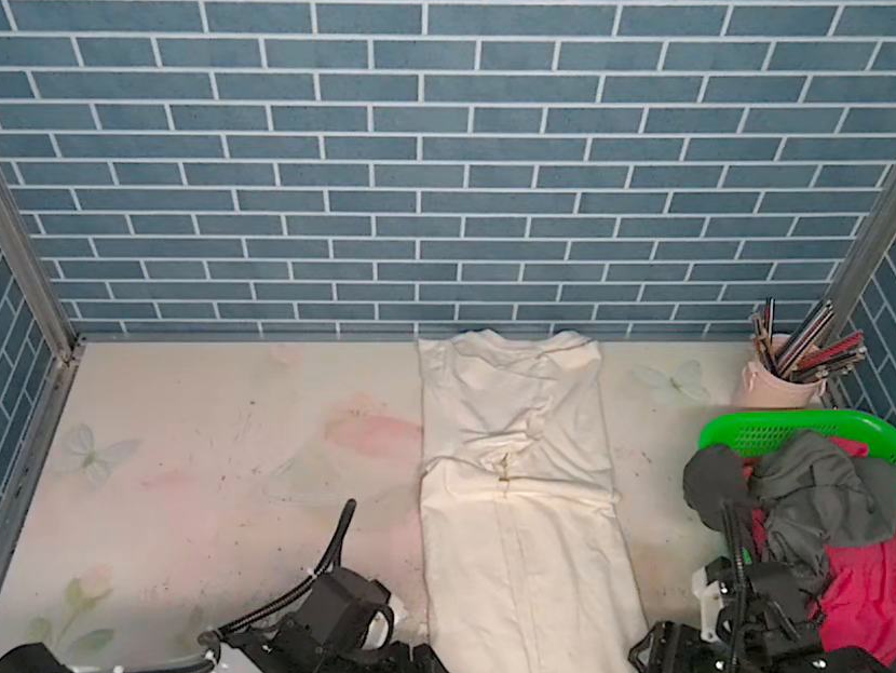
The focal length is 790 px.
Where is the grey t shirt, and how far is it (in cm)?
(824, 494), 90.9 cm
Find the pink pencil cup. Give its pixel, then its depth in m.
(759, 387), 1.062 m
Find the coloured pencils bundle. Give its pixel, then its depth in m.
(804, 351), 1.077 m
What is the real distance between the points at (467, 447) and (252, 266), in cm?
41.7
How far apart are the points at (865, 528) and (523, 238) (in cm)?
56.8
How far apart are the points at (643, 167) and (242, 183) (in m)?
0.533
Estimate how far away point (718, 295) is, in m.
1.221
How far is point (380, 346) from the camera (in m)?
1.238
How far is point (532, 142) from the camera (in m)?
1.012
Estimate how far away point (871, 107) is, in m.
0.981
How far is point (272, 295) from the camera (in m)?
1.211
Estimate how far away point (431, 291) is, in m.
1.203
